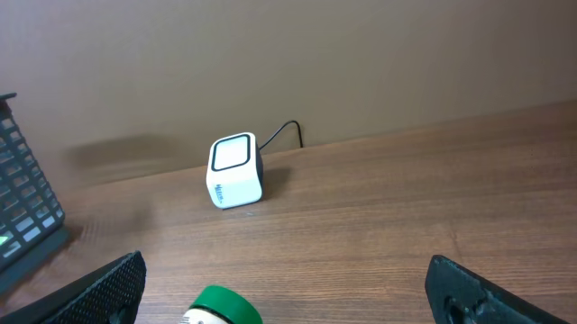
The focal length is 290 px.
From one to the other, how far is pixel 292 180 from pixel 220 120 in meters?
0.234

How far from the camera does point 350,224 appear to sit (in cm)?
38.2

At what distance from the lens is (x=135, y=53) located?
1.980ft

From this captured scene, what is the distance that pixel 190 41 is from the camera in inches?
22.56

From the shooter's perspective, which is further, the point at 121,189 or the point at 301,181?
the point at 121,189

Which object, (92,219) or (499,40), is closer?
(499,40)

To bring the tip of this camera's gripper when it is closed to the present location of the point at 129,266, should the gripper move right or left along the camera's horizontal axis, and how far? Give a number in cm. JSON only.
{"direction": "left", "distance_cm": 4.6}

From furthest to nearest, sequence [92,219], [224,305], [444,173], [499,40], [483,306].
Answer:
[92,219] > [499,40] > [444,173] > [224,305] > [483,306]

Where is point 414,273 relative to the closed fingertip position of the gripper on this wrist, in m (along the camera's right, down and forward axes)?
(0.129, 0.078, 0.197)

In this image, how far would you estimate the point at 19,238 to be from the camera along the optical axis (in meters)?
0.495

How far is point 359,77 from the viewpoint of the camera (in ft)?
1.818

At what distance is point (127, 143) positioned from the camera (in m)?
0.722

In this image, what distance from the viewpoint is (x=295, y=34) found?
0.535m

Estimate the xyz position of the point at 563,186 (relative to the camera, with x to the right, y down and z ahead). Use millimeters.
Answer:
(324, 30, 338)

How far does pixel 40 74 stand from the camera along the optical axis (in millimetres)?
665

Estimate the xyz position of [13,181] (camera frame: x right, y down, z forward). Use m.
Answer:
(-0.463, 0.034, 0.493)

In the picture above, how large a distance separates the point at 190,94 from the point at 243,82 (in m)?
0.124

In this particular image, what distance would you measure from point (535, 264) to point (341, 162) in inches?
12.31

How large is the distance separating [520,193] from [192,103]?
59.0 centimetres

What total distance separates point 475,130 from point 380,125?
0.166 metres

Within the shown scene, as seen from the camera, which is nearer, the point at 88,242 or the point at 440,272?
the point at 440,272

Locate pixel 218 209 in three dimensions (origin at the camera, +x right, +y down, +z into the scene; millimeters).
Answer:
(-116, 83, 506)

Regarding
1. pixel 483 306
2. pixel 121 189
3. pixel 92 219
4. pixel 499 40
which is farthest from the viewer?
pixel 121 189

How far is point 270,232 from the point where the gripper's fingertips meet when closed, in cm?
32.3

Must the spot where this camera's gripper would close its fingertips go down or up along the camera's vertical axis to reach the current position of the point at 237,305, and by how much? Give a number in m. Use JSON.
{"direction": "down", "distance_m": 0.086}

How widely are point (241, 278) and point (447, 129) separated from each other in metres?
0.447

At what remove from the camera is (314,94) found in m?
0.584
